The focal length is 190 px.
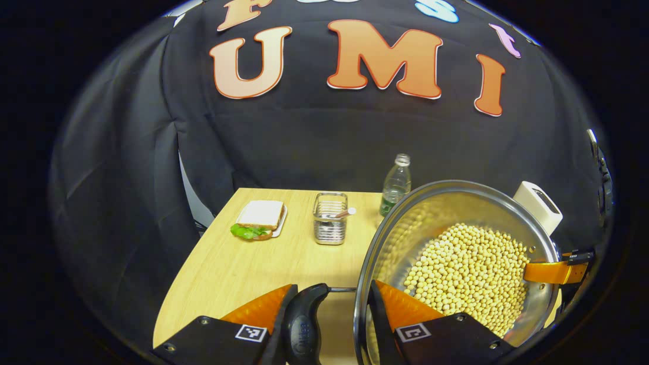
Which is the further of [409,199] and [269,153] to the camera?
[269,153]

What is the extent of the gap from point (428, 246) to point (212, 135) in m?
0.78

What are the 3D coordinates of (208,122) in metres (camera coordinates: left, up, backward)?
(0.442, 0.272, -0.594)

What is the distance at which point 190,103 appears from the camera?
506 mm

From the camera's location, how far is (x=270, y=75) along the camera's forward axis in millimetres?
480

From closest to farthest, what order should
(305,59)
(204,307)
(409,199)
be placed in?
1. (409,199)
2. (204,307)
3. (305,59)

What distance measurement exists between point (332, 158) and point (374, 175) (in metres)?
0.17

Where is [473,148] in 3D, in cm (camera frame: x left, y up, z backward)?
(-56.5, 16.1, -54.4)

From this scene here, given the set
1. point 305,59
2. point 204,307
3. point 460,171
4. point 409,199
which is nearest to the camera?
point 409,199

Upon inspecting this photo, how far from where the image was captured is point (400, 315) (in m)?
0.07

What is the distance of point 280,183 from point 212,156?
32.0cm

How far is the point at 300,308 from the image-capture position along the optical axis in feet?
0.30

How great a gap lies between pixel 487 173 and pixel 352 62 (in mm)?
723

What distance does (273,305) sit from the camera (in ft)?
0.29

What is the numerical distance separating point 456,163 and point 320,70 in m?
0.60

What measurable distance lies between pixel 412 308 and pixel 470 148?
72.7cm

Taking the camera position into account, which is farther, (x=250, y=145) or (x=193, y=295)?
(x=250, y=145)

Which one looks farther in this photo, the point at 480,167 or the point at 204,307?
the point at 480,167

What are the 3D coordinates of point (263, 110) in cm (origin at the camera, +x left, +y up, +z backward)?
(20.0, 27.1, -55.4)

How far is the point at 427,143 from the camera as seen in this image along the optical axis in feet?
1.85

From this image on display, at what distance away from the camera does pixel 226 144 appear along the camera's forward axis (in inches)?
25.83

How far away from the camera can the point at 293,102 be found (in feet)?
1.75

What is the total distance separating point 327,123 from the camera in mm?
573
